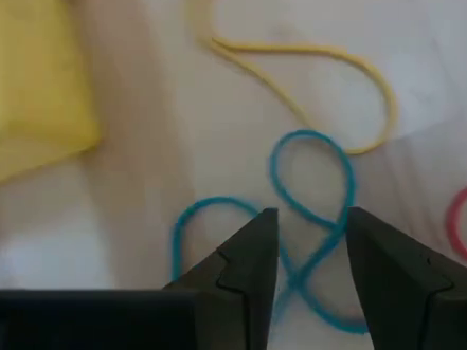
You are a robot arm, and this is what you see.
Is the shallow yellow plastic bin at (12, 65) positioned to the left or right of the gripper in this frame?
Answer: left
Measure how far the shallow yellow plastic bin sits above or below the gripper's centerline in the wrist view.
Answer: up 1.9 inches
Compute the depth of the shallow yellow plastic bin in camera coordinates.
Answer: about 3.0 inches
